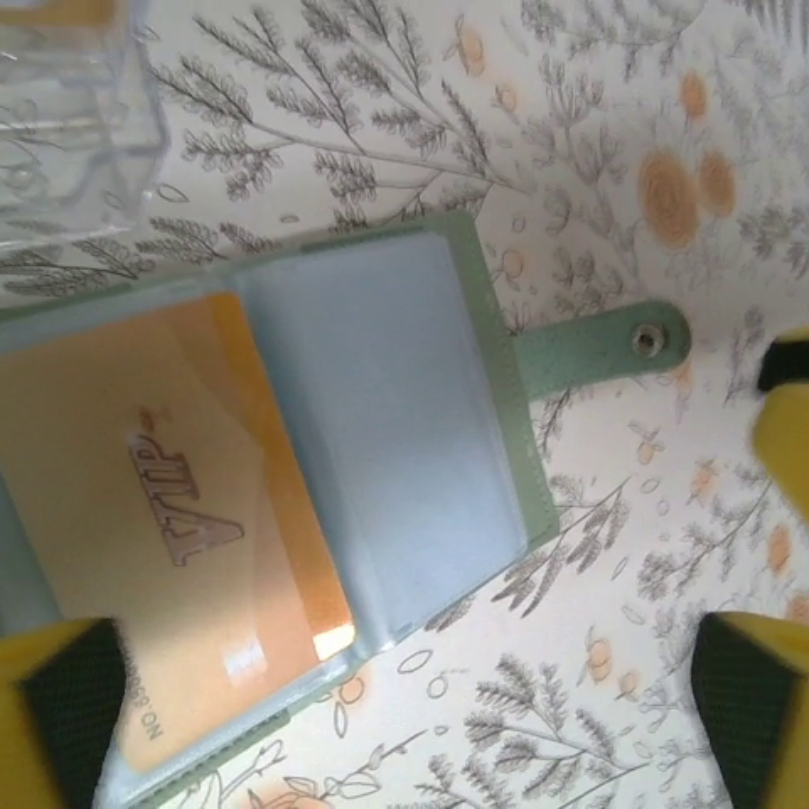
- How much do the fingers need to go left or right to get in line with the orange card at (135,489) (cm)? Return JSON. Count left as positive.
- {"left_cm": 5.4}
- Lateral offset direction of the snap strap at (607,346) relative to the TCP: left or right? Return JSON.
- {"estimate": "right"}
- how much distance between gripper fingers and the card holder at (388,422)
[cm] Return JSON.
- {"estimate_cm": 8.0}
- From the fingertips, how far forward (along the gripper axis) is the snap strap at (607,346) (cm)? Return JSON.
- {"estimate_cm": 14.1}
